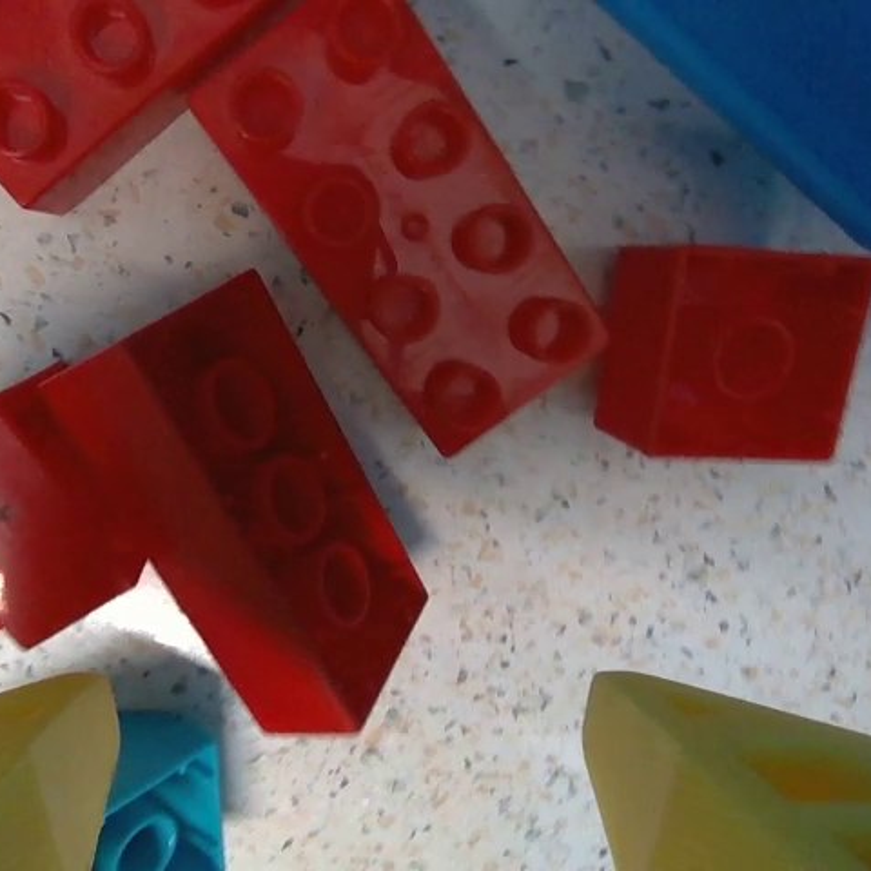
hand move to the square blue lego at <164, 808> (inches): left: 1.3, then down: 1.7, then forward: 0.6
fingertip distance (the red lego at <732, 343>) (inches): 3.0
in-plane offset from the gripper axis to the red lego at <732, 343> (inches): right: 2.2, then up: 1.5
